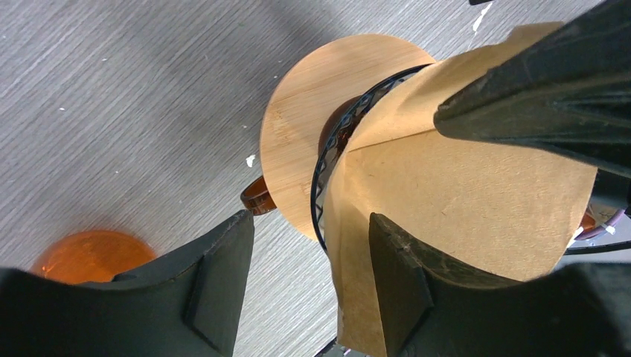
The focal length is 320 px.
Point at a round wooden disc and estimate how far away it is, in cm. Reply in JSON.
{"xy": [356, 61], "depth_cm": 16.4}
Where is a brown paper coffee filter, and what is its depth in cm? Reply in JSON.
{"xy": [487, 200], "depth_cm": 12.7}
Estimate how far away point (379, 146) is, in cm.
14.3
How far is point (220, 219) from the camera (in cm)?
26.4
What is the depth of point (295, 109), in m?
0.162
